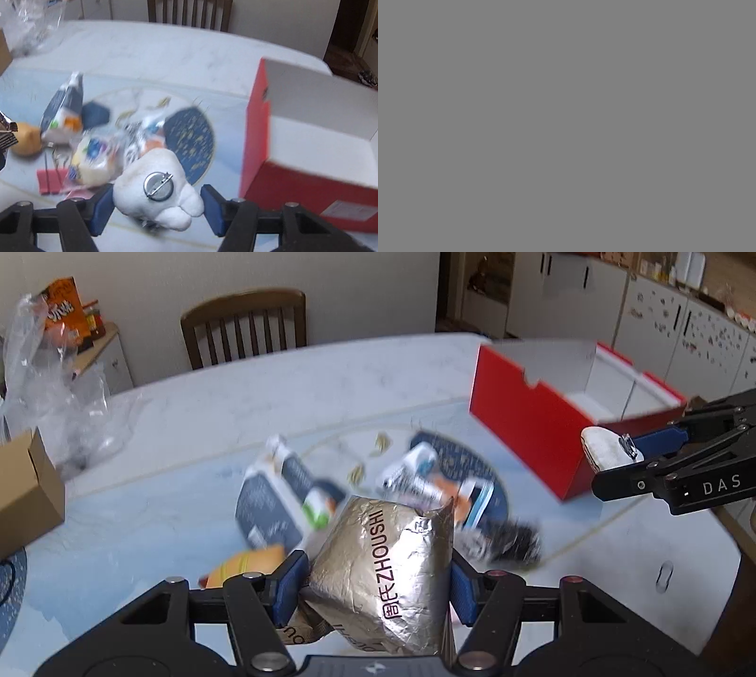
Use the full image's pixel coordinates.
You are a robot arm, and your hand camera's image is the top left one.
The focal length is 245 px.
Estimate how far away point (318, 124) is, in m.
0.382
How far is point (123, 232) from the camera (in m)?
0.271
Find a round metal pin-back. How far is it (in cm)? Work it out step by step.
Position in the image: (160, 196)
Endpoints: (158, 171), (158, 202)
Apparent size = 202 − 171 = 31 px
Real size ≈ 1.8 cm
Distance from the camera = focal length × real size ÷ apparent size = 245 × 1.8 ÷ 31 = 14.2 cm
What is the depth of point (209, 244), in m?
0.259
